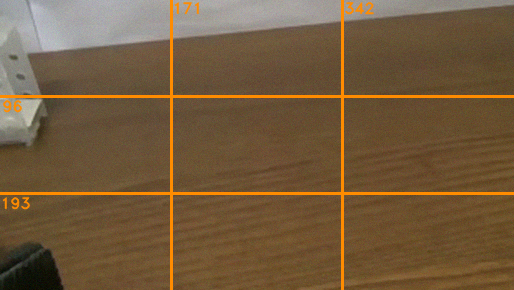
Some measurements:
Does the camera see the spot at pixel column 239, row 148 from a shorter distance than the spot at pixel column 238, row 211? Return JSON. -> {"answer": false}
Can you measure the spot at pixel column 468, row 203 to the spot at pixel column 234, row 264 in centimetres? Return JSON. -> {"answer_cm": 16.0}
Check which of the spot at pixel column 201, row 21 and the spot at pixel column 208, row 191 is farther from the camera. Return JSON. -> {"answer": "spot at pixel column 201, row 21"}
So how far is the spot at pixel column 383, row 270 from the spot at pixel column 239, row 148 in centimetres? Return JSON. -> {"answer_cm": 16.5}
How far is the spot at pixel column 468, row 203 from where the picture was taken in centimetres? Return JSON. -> {"answer_cm": 35.6}
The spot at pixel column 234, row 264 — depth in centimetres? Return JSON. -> {"answer_cm": 33.8}
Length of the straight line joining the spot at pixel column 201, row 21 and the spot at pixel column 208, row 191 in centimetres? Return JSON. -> {"answer_cm": 27.8}
